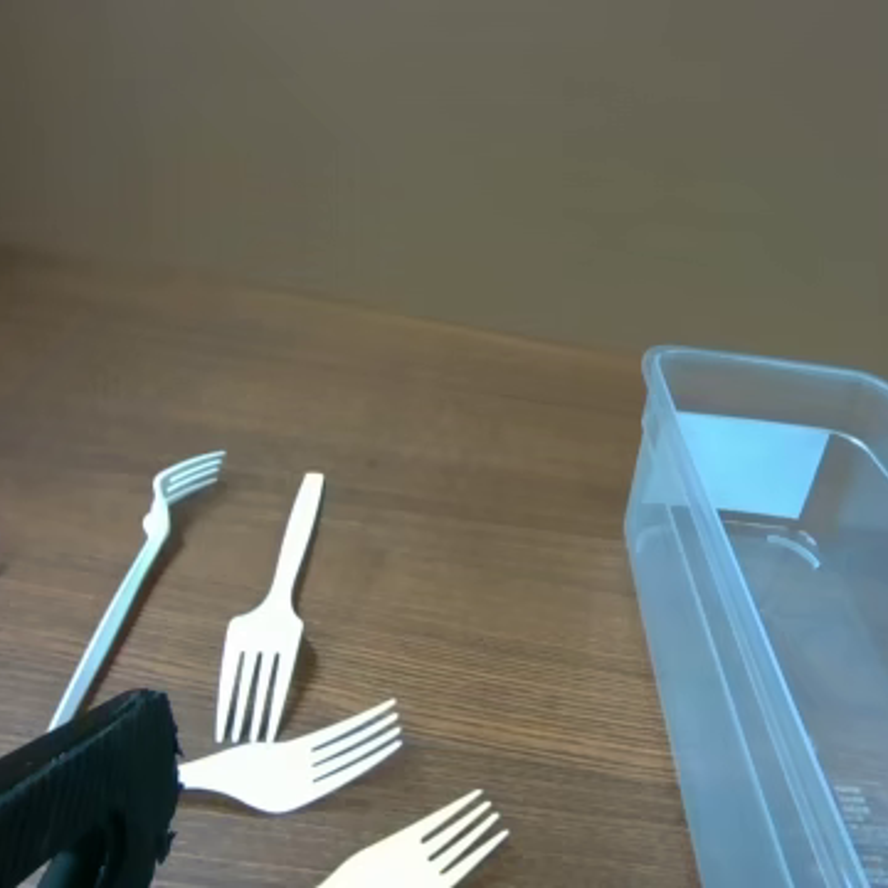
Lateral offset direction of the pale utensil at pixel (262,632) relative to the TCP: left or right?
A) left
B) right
A)
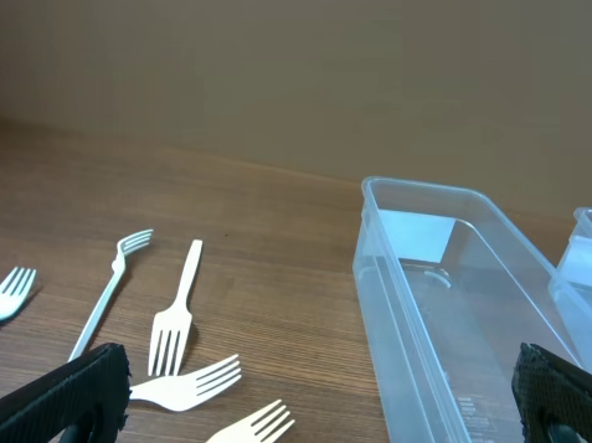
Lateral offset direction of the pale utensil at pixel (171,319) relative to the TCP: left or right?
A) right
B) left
B)
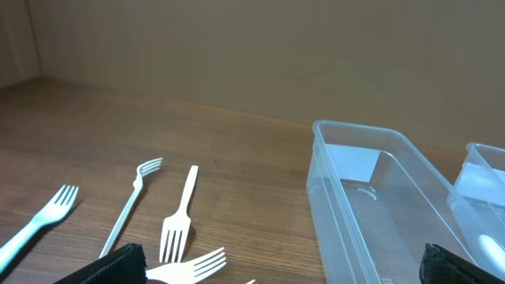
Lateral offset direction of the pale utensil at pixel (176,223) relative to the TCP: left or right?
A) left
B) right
A)
